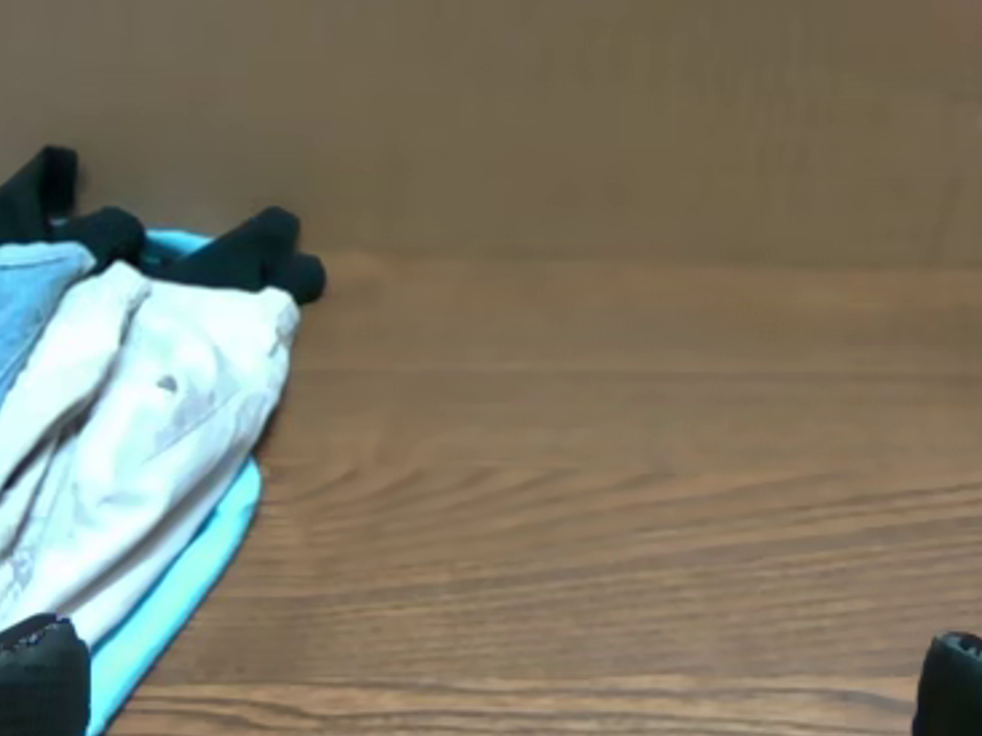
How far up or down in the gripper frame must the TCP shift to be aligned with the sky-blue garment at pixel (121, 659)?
Down by 14.6 cm
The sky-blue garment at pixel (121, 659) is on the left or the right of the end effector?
Left
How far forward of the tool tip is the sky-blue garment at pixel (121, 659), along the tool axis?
14.5 cm
